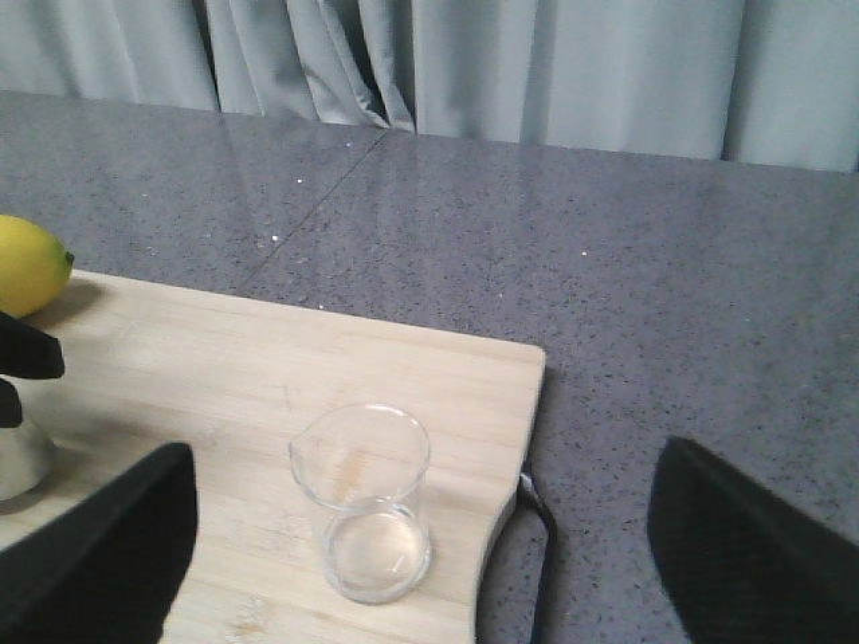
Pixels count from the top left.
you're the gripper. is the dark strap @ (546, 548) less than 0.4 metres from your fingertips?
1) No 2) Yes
2) Yes
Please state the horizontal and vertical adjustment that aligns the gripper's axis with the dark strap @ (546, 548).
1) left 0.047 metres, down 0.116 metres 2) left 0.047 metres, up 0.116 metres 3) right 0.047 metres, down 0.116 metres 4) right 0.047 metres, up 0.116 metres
3) right 0.047 metres, down 0.116 metres
